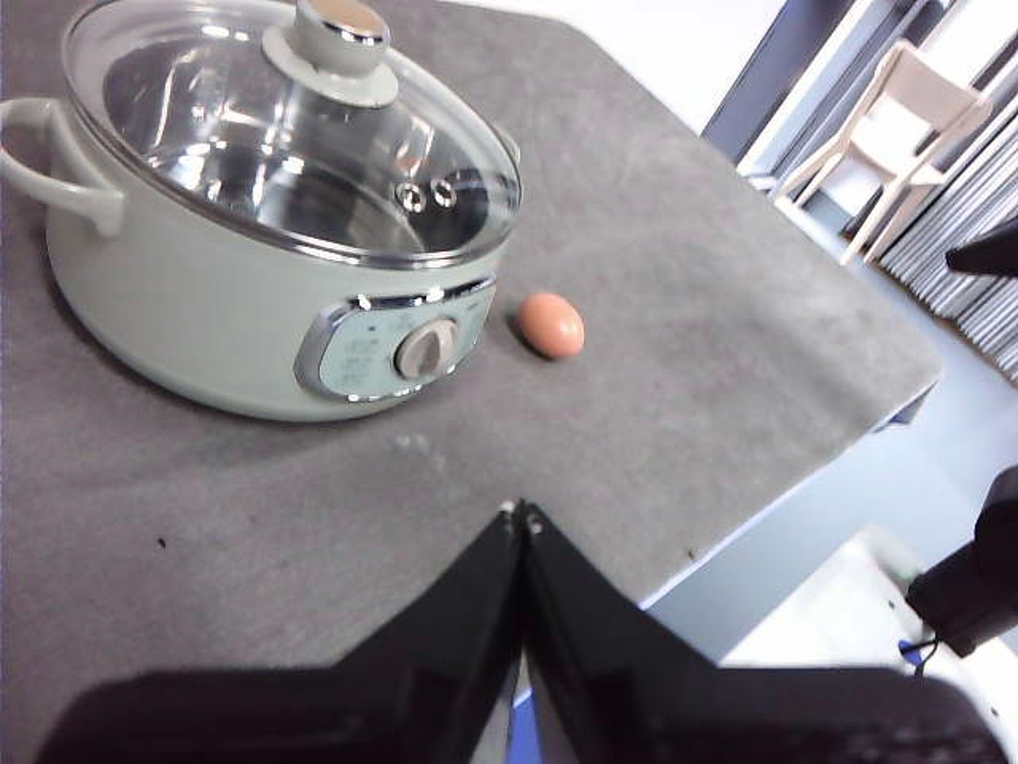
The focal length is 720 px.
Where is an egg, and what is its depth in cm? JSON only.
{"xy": [549, 327], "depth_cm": 54.8}
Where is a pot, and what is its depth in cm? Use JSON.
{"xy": [190, 320], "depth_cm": 34.2}
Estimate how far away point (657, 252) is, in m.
0.768
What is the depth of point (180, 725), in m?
0.052
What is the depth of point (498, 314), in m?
0.576
